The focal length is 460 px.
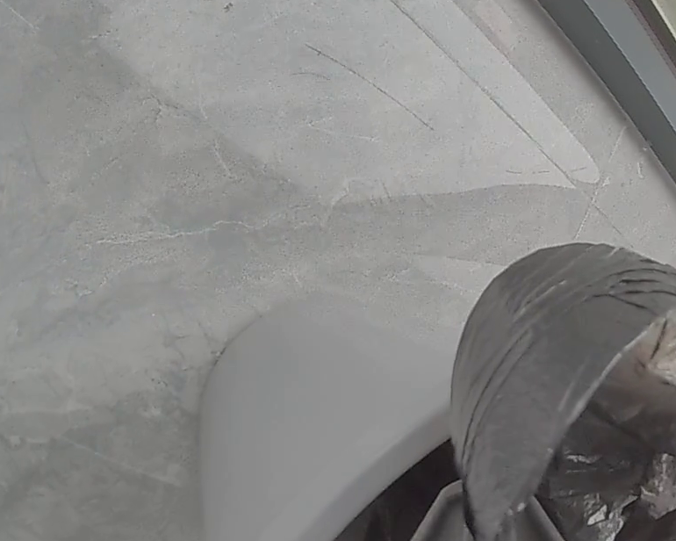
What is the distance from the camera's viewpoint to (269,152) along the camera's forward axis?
1.014 feet

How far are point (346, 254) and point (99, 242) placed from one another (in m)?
0.165

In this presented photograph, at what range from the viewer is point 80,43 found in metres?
0.262

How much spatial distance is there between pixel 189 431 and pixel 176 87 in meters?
0.227

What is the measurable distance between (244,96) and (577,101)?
0.310 meters

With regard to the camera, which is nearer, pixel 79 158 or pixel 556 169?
pixel 79 158

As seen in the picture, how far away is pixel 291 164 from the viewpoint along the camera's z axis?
0.315 metres

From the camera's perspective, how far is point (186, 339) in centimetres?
31.0

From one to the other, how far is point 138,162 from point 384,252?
180mm

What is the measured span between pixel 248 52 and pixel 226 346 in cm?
19.7

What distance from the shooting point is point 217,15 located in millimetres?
283

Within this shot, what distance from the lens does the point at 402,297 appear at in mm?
354

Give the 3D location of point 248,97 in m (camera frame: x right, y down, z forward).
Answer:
(-0.063, -0.112, 0.299)

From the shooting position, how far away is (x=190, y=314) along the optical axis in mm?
309

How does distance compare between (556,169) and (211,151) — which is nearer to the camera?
(211,151)

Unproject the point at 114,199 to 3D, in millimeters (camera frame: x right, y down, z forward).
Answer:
(-142, -42, 285)

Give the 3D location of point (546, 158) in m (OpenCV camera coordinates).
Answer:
(0.189, -0.105, 0.380)

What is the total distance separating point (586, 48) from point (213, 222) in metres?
0.372

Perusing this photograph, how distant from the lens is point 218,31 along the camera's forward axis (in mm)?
285

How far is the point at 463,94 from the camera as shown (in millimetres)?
344
